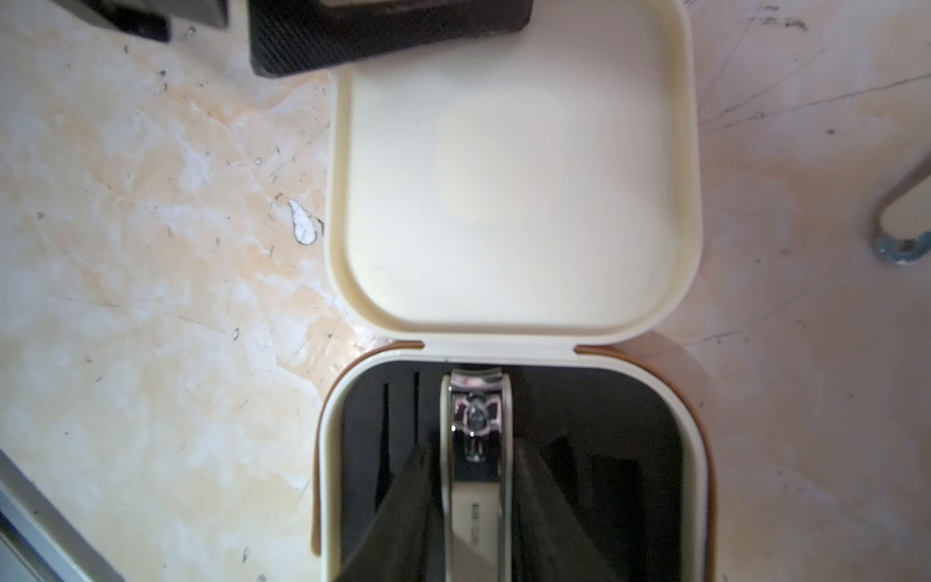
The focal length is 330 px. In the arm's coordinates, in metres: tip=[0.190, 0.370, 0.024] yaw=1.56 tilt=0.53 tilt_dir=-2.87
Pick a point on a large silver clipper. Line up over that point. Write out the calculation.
Large silver clipper: pixel (475, 418)
Going straight down, the gripper lands at: (466, 474)
Error right in the image ≈ 0.003 m
Error up in the image ≈ 0.016 m
Image right, in the arm's axes = (cos(yaw), sin(yaw)) = (cos(1.56), sin(1.56)) = (0.011, 1.000)
Image up, in the arm's axes = (-sin(yaw), cos(yaw)) = (-1.000, 0.011)
Move = error right × image right + error up × image up = 0.003 × (0.011, 1.000) + 0.016 × (-1.000, 0.011) = (-0.016, 0.003) m
New position = tip + move = (0.190, 0.370) + (-0.016, 0.003) = (0.174, 0.373) m
Distance to move = √((-0.016)² + 0.003²) = 0.016 m
Lined up before the move (within 0.02 m)? 0.016 < 0.02, so yes
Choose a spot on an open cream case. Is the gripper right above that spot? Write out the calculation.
Open cream case: pixel (514, 201)
Going straight down, the gripper lands at: (466, 474)
Error right in the image ≈ 0.013 m
Error up in the image ≈ 0.076 m
Image right, in the arm's axes = (cos(yaw), sin(yaw)) = (cos(1.56), sin(1.56)) = (0.011, 1.000)
Image up, in the arm's axes = (-sin(yaw), cos(yaw)) = (-1.000, 0.011)
Move = error right × image right + error up × image up = 0.013 × (0.011, 1.000) + 0.076 × (-1.000, 0.011) = (-0.076, 0.014) m
New position = tip + move = (0.190, 0.370) + (-0.076, 0.014) = (0.114, 0.384) m
Distance to move = √((-0.076)² + 0.014²) = 0.077 m
Lined up (within 0.02 m)? 0.077 ≥ 0.02, so no
